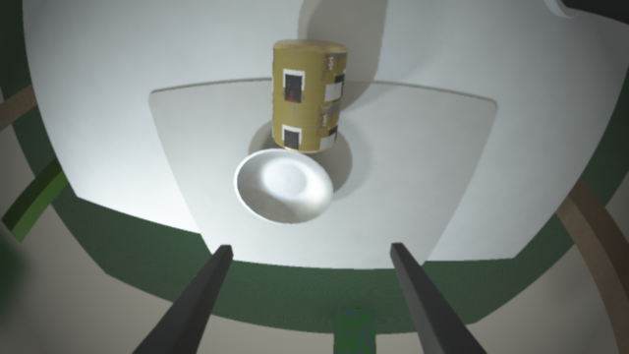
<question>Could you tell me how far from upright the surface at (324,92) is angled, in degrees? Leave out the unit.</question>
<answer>60</answer>
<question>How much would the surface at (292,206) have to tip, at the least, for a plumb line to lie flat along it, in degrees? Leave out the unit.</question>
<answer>58</answer>
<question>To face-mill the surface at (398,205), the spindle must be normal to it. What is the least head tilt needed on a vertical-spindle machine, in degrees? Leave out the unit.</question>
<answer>0</answer>
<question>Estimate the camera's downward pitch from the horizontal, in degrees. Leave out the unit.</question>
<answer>52</answer>
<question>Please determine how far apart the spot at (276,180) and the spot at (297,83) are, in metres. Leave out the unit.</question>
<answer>0.19</answer>
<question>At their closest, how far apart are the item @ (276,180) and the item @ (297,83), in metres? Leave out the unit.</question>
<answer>0.02</answer>
